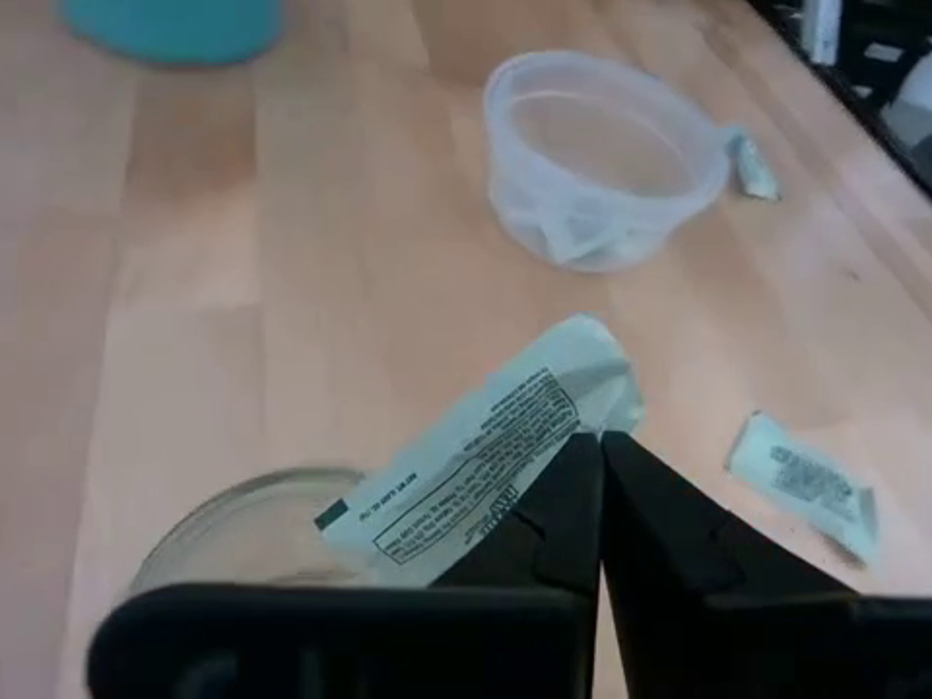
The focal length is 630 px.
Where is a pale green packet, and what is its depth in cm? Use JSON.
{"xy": [783, 466], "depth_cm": 24.5}
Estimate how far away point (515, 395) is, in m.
0.114
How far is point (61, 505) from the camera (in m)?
0.167
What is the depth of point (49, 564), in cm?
15.9
